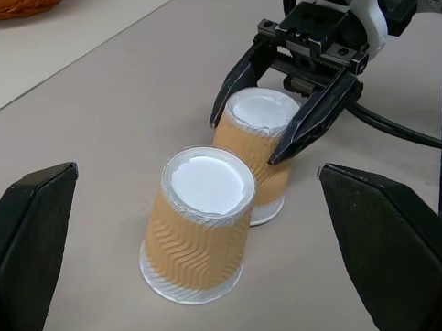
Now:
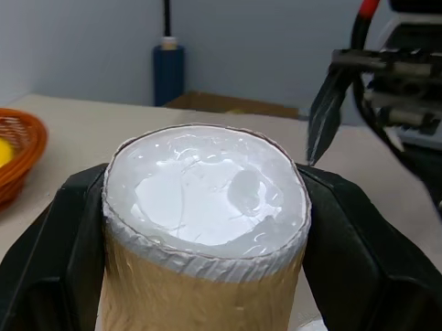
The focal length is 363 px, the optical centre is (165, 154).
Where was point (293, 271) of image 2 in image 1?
on the gripper
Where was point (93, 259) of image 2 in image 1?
on the gripper
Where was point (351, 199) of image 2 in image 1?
on the gripper
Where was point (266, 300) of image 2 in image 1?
on the gripper
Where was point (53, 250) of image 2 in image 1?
on the gripper
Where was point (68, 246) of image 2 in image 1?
on the gripper
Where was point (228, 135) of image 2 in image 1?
moved
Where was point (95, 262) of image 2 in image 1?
on the gripper
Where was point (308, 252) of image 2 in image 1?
on the gripper
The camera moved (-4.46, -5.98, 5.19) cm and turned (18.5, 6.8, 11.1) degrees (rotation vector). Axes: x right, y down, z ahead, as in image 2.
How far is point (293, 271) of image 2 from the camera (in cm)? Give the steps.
In image 1: it moves with the camera, so can't triangulate
Depth by eye ~ 7.8 cm
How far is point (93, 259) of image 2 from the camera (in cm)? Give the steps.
In image 1: it moves with the camera, so can't triangulate
Depth by eye ~ 7.6 cm
